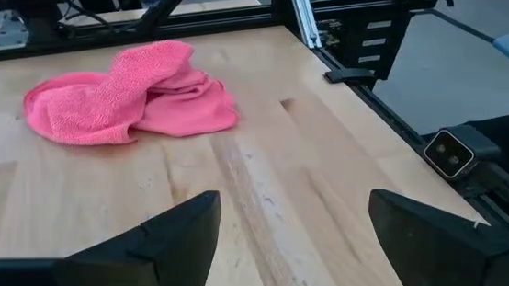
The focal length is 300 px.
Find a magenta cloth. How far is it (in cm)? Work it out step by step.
Location: (154, 95)
Edges: (24, 111), (218, 81)
Span in pixels = sqrt((218 - 24)^2 + (111 - 81)^2) = 196 px
Actual span ≈ 23.9 cm
Depth = focal length * actual span / span in pixels = 300 * 23.9 / 196 = 36.6 cm
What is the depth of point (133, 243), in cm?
6.4
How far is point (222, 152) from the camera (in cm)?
31.4
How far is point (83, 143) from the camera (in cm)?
31.5
